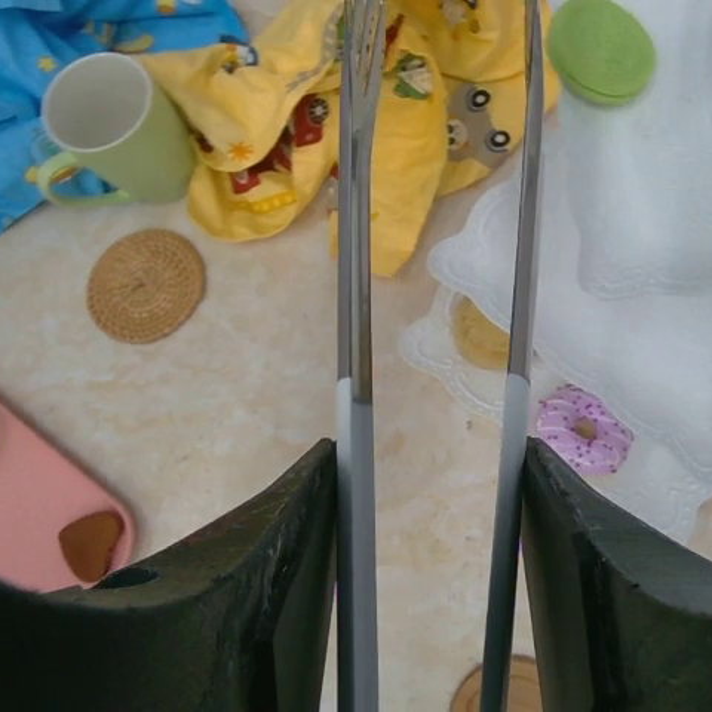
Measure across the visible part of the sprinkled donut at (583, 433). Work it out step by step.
Actual size ~ 6.5 cm
Edges: (547, 397), (619, 464)
Size in pixels = sqrt((619 - 547)**2 + (464 - 397)**2) = 98 px
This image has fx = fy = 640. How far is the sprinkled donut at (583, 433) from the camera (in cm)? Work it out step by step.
Distance = focal length * actual size / size in pixels = 640 * 6.5 / 98 = 42.4 cm
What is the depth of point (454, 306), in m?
0.489
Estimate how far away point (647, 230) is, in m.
0.226
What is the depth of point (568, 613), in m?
0.088
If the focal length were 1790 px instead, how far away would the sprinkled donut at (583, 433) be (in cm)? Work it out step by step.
Distance = focal length * actual size / size in pixels = 1790 * 6.5 / 98 = 118.7 cm
